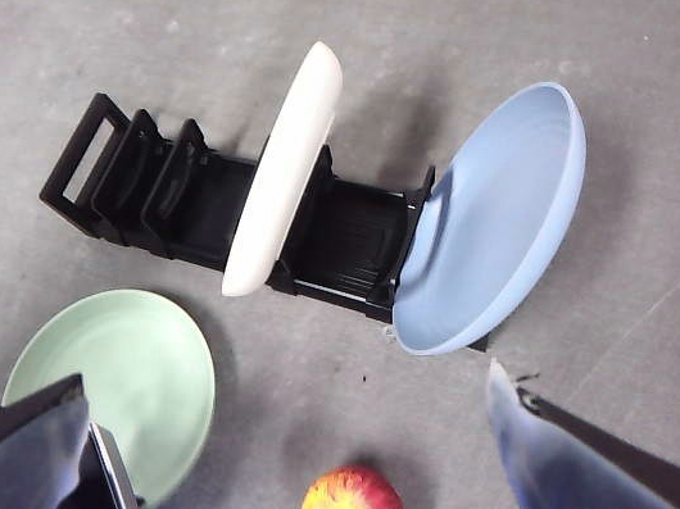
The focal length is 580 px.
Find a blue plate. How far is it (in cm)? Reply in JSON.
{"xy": [493, 223], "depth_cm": 42.1}
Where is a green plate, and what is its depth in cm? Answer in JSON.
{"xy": [139, 351], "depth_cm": 52.3}
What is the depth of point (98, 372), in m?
0.524
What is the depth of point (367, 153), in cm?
55.2
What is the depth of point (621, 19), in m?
0.537
